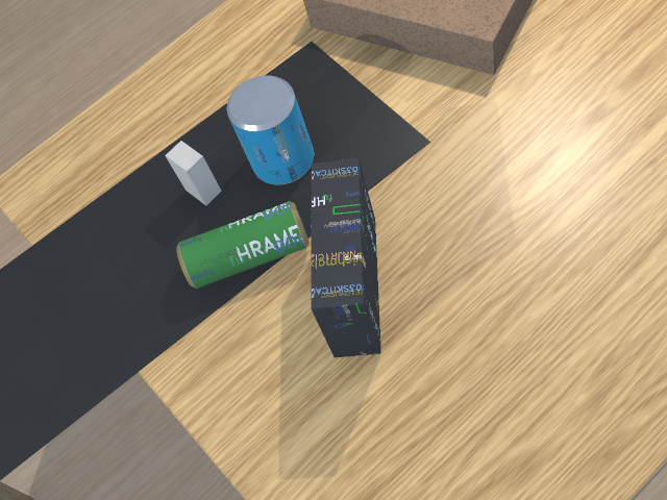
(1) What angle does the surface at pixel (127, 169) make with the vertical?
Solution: 89°
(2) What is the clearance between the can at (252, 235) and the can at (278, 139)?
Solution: 4.6 cm
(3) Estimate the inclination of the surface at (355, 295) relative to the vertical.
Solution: 90°
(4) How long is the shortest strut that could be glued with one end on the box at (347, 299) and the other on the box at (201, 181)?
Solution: 14.2 cm
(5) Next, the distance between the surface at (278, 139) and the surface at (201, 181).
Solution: 10.9 cm
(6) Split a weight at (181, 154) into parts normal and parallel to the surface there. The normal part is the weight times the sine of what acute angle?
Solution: 90°
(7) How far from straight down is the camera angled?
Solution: 31°
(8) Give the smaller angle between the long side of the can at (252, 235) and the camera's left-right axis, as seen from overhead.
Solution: 18°
